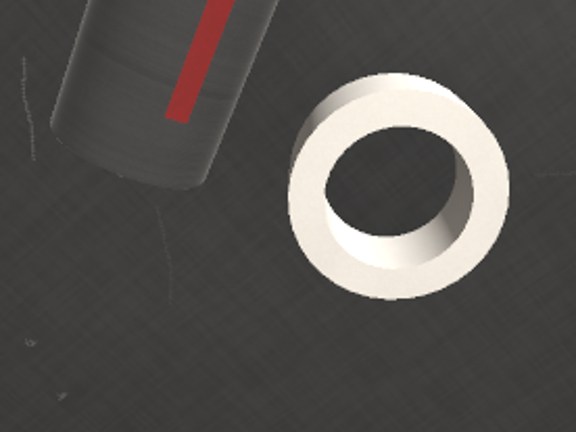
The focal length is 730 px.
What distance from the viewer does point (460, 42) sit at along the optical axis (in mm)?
163

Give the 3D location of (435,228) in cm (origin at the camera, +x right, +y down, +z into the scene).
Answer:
(3.5, 0.3, 17.2)

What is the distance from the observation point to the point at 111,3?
133mm

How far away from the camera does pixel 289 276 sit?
7.20 inches

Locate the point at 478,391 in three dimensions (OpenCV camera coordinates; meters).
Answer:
(0.052, 0.047, 0.194)

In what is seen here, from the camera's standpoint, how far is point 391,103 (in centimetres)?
14.8

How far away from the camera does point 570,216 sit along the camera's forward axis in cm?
17.6

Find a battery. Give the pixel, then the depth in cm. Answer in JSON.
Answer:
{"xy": [178, 21], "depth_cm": 13.0}

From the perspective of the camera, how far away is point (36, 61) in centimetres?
16.6

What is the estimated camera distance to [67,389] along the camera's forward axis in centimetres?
19.6

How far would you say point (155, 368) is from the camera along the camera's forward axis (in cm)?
19.3
